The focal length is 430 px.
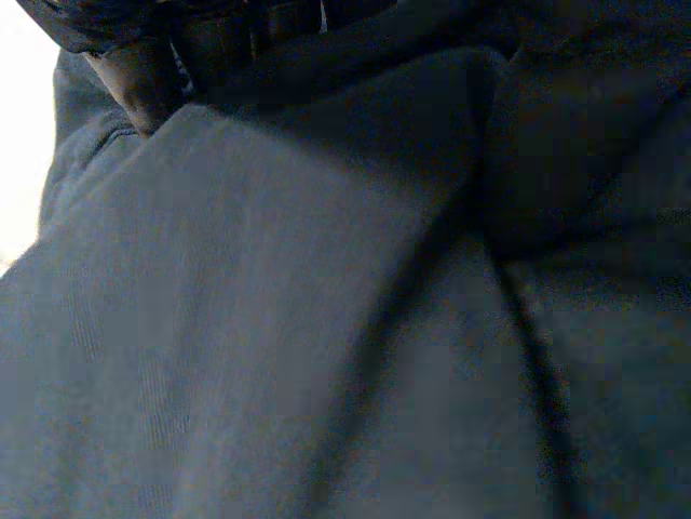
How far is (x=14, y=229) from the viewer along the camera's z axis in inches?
16.43

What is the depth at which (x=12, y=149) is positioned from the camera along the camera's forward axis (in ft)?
1.307

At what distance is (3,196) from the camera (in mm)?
409

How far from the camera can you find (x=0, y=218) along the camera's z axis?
0.416m

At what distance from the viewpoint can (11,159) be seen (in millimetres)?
401

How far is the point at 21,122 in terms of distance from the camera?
1.291 ft

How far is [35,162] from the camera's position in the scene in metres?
0.405

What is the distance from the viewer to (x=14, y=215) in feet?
1.362

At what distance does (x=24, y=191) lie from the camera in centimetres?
41.0
